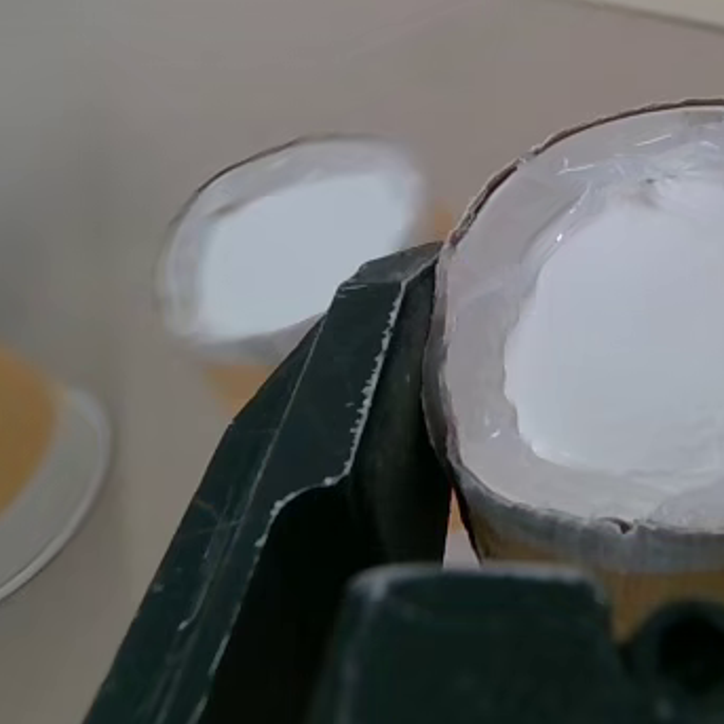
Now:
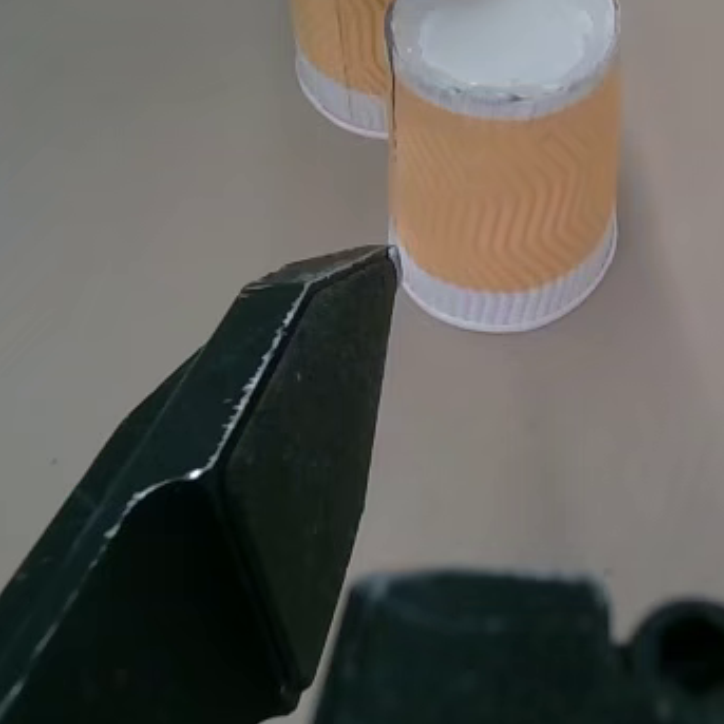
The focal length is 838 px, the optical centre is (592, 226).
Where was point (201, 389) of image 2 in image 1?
on the gripper
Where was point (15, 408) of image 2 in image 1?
out of view
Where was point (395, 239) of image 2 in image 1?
hidden
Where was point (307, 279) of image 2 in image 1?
on the gripper
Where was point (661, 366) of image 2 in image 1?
out of view
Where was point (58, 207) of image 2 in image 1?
out of view
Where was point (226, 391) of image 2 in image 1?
on the gripper
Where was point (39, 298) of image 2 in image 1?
out of view
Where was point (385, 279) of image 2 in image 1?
on the gripper
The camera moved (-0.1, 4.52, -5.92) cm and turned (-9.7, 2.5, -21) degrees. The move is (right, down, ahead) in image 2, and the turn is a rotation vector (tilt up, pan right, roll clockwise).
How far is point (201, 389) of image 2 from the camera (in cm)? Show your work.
In image 1: it moves with the camera, so can't triangulate
Depth by eye ≈ 6.3 cm
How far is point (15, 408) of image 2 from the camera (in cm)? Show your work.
In image 1: out of view, so can't triangulate
Depth by eye ≈ 20.7 cm
